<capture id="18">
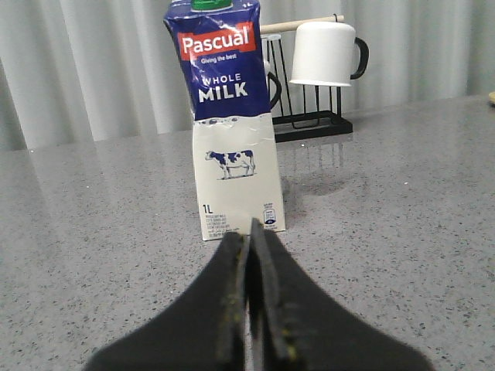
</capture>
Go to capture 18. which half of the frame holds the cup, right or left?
right
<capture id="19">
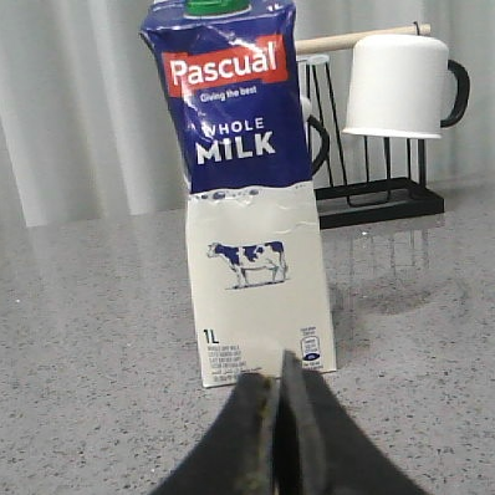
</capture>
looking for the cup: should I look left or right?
right
